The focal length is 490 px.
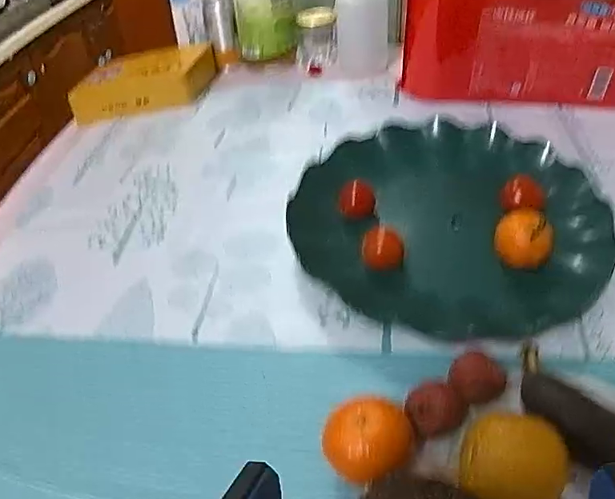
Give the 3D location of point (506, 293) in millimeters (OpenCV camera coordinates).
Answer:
(129, 27, 303)

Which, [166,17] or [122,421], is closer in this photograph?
[122,421]

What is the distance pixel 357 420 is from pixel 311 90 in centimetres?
43.3

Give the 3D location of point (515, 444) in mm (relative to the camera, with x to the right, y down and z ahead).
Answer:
(89, 84, 189)

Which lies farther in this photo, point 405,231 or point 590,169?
point 590,169

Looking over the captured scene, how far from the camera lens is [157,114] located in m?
0.583

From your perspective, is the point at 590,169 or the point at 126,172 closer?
the point at 590,169

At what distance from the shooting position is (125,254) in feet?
1.297

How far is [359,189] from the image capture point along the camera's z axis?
36.3 cm

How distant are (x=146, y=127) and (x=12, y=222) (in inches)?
7.44

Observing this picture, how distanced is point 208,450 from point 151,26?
0.663m

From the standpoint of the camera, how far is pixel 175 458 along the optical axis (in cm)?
26.0

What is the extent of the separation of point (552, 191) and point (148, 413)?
340 millimetres

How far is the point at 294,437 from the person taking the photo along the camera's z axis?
25.9 cm

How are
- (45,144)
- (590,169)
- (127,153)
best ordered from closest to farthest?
(590,169) < (127,153) < (45,144)

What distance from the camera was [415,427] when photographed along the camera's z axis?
0.771 feet

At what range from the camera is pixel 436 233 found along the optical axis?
0.350 m

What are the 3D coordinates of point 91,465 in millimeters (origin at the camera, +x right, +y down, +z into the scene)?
(-140, 122, 263)

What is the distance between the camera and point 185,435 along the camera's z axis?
27.0cm

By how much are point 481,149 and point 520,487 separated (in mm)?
307

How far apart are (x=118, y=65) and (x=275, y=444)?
57.3cm

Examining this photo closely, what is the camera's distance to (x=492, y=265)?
0.322 m

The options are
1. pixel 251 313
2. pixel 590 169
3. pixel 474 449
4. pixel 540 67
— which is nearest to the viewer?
pixel 474 449
